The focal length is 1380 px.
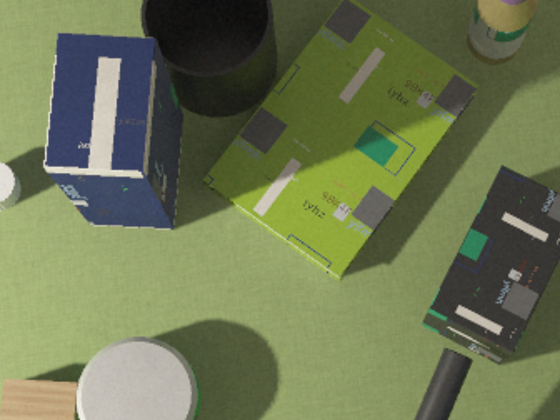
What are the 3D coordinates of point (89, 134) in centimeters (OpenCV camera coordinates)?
(-11.9, -4.8, 88.4)

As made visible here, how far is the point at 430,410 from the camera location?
946 mm

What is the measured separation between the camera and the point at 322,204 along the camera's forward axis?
1028mm

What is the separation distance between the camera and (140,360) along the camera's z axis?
0.993m

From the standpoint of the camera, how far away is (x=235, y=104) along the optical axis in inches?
41.03

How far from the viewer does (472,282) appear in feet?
3.124

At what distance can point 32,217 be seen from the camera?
1.054 m

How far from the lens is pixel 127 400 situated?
3.238 feet

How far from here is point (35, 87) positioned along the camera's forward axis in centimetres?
107.6

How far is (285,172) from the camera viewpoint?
3.393 ft
